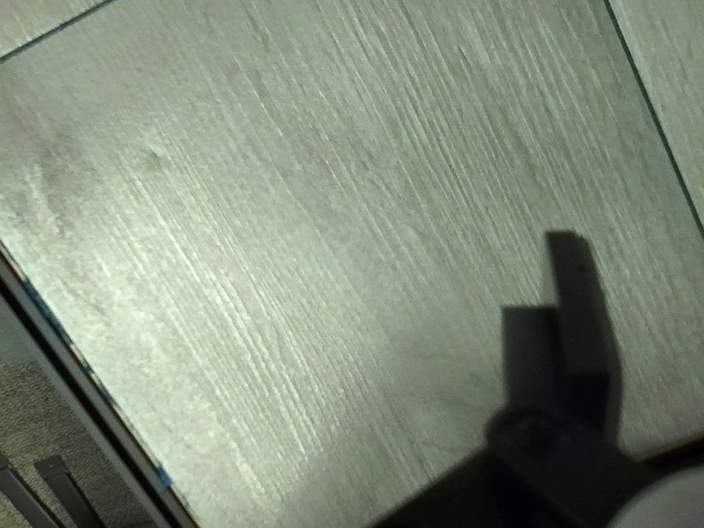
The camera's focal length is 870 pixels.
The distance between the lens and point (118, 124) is 41.8 centimeters.
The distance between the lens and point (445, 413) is 44.4 centimeters.
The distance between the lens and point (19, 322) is 47.6 centimeters.
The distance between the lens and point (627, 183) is 38.0 centimeters.
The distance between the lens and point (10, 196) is 44.4 centimeters.
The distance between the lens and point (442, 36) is 37.3 centimeters.
